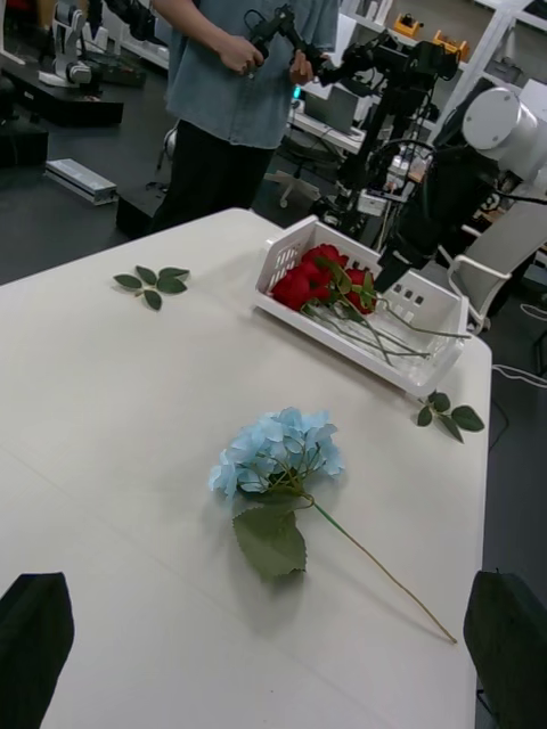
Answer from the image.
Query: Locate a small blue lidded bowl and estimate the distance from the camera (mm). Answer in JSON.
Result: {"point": null, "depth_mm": null}
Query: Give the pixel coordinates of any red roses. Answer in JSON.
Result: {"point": [319, 280]}
